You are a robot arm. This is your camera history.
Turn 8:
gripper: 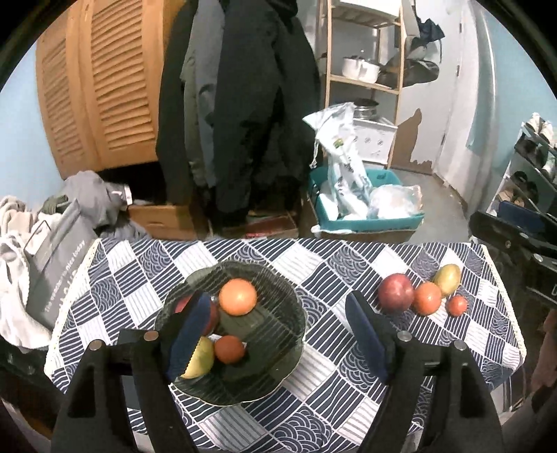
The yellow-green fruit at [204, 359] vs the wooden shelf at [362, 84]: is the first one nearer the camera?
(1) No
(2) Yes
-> 2
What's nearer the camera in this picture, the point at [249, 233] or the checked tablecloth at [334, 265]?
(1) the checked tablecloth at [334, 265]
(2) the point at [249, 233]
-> 1
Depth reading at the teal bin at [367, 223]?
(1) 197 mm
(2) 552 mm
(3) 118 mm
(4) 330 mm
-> 2
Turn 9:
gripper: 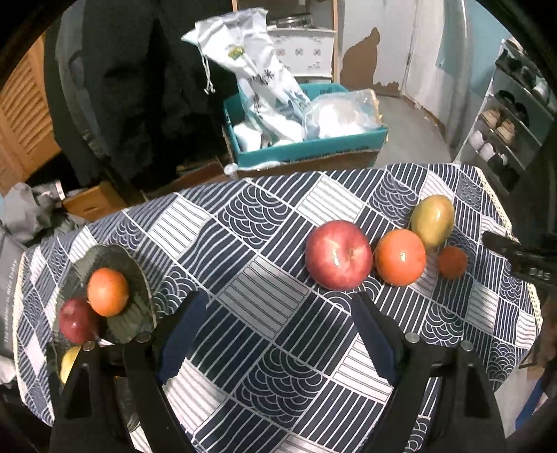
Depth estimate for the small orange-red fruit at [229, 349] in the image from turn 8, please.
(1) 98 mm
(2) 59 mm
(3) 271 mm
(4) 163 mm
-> 3
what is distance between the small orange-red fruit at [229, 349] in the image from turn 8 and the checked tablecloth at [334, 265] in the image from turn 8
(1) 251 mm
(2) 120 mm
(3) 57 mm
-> 1
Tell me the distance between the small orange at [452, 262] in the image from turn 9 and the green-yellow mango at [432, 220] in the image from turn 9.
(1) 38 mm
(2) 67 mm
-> 2
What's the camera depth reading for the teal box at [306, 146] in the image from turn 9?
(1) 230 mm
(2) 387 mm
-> 2
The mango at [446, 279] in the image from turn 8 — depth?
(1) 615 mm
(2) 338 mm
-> 2
